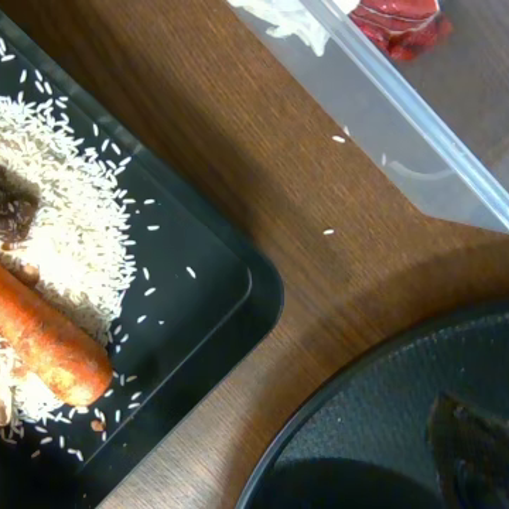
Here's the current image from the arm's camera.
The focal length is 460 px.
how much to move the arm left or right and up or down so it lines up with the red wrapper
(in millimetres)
Right by 94 mm, up by 77 mm.
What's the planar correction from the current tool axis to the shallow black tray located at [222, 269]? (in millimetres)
Right by 7 mm, down by 44 mm.
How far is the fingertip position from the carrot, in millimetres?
About 163 mm.
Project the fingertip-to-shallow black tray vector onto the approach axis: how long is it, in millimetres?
About 151 mm.
